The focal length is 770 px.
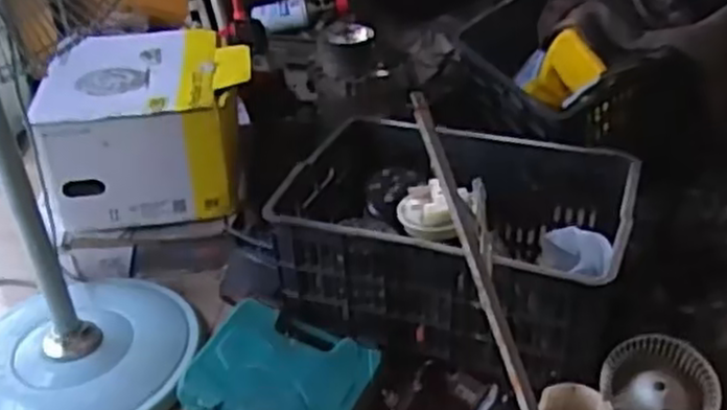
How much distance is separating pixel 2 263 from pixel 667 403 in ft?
4.982

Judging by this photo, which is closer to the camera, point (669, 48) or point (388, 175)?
point (388, 175)

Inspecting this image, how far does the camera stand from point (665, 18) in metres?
1.543

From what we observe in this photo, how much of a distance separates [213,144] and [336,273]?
0.369 meters

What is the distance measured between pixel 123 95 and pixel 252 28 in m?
0.333

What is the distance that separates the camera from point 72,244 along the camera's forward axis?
1400 mm

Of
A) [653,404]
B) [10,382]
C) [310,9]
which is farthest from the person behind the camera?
[310,9]

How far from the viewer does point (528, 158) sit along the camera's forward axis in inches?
52.56

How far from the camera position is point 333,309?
3.822 feet

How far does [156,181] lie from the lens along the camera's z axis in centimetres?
134.7

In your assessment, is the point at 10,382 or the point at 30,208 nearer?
the point at 30,208

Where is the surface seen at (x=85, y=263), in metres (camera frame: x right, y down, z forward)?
(-0.512, 0.107, 1.416)

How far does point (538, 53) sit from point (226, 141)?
27.50 inches

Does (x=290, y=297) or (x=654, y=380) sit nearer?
(x=654, y=380)

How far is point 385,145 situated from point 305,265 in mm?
305

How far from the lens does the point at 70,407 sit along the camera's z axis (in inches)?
46.08

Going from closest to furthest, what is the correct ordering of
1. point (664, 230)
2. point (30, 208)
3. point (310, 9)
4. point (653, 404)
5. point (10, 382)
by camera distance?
point (653, 404) → point (30, 208) → point (10, 382) → point (664, 230) → point (310, 9)

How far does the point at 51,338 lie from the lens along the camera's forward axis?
123.1 cm

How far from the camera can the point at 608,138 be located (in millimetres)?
1466

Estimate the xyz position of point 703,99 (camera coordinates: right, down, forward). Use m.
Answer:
(0.688, -0.212, 1.556)

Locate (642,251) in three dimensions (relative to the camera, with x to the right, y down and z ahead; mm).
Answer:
(479, 80, 1318)

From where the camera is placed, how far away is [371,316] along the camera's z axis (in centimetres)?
113.7

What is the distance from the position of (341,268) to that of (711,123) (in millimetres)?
911
